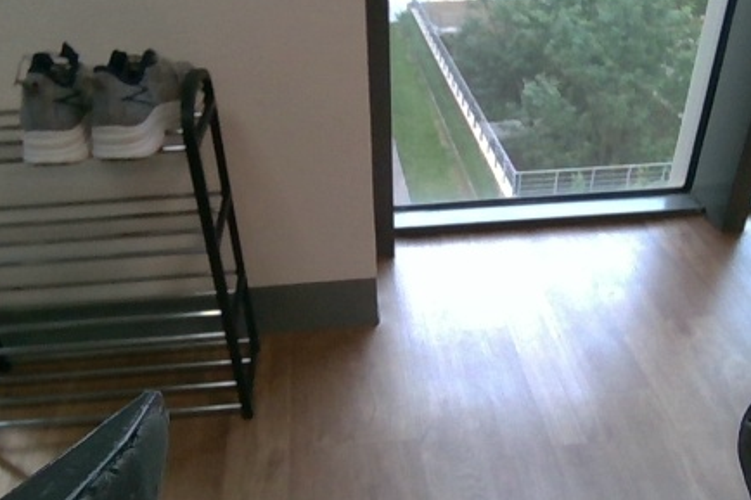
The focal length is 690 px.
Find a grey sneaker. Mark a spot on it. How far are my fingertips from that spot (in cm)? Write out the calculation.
Where the fingertips would meet: at (452, 417), depth: about 10.0 cm
Grey sneaker: at (57, 82), depth: about 81.1 cm
Forward = object depth - fingertip depth = 81.1 - 10.0 = 71.1 cm
Right of the fingertips: about -41.1 cm
Down from the fingertips: about -23.6 cm
Straight-line distance = sqrt(forward^2 + right^2 + down^2) = sqrt(71.1^2 + (-41.1)^2 + (-23.6)^2) = 85.4 cm
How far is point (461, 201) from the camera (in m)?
1.572
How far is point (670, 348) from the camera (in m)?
1.263
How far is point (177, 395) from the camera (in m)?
1.150
